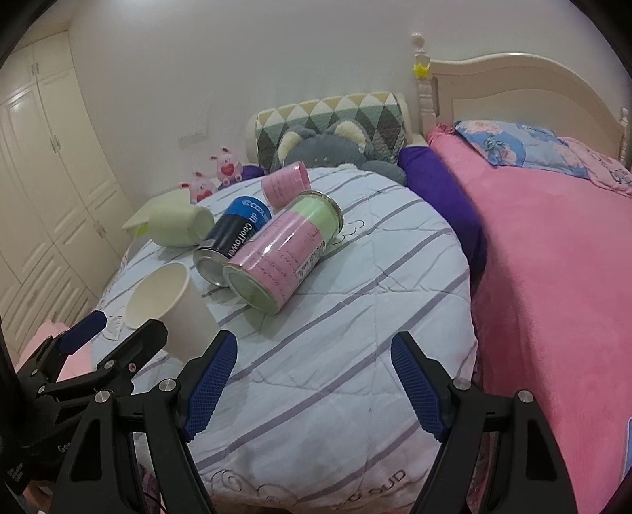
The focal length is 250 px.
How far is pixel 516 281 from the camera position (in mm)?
377

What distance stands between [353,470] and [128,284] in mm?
422

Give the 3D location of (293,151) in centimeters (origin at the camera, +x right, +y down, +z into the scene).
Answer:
(-9.0, -42.4, 93.8)

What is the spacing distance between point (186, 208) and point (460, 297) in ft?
1.268

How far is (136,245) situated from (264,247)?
129.8 centimetres

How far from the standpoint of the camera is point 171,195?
4.760 ft

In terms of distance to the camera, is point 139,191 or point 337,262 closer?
point 337,262

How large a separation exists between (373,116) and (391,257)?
892 mm

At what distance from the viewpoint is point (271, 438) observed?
145 millimetres

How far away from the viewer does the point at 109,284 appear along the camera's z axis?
4.741 ft

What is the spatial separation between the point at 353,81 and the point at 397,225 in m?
1.023

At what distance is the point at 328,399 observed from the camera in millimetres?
162

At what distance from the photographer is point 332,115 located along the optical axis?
949mm

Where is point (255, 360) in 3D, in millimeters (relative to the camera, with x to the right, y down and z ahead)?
(-53, 90, 202)

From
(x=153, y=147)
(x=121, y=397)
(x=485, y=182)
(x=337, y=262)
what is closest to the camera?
(x=121, y=397)

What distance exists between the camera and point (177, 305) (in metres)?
0.156

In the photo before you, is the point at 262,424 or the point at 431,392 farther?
the point at 262,424

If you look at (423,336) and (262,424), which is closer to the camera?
(262,424)

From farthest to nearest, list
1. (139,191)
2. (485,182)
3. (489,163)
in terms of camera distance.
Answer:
(139,191) → (489,163) → (485,182)

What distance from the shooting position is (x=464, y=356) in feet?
0.561

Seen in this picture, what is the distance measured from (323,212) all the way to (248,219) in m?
0.096

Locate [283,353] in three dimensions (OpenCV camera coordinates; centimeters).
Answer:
(-2.7, 8.2, 20.1)

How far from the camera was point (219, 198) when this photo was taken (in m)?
0.494
